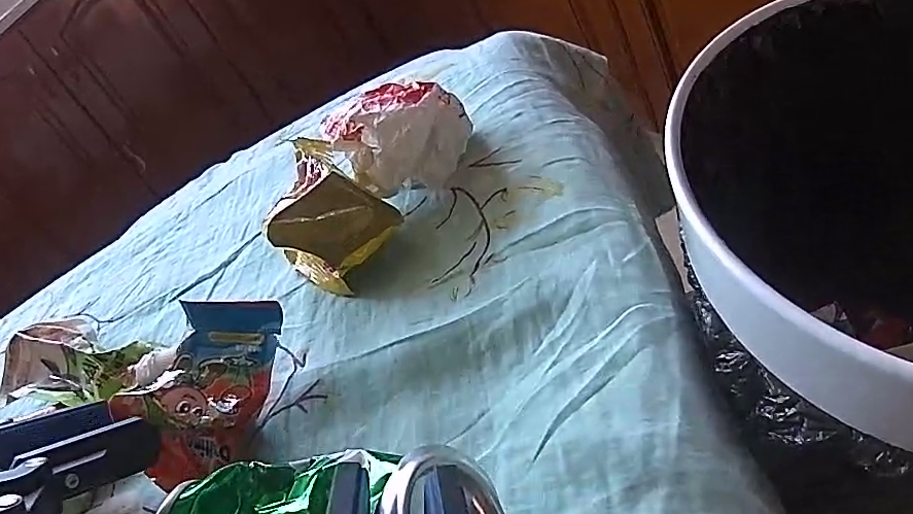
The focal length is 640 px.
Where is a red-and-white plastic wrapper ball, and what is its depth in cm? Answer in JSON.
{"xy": [401, 133], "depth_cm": 25.6}
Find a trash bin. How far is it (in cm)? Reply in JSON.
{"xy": [899, 147], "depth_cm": 20.7}
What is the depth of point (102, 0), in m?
1.229
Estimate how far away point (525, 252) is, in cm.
22.2
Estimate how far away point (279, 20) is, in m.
1.422
